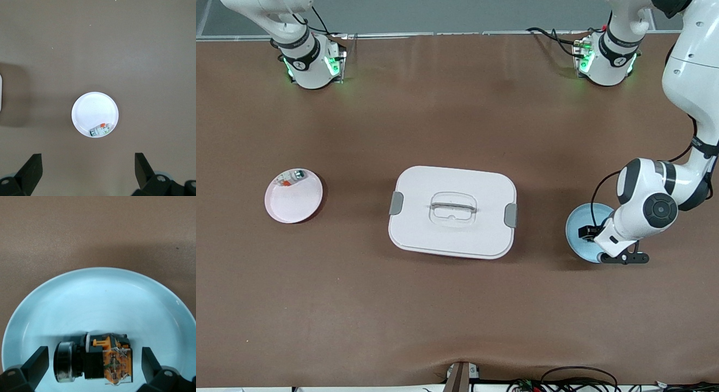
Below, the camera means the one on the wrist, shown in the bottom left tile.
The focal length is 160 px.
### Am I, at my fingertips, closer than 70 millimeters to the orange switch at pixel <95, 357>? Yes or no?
yes

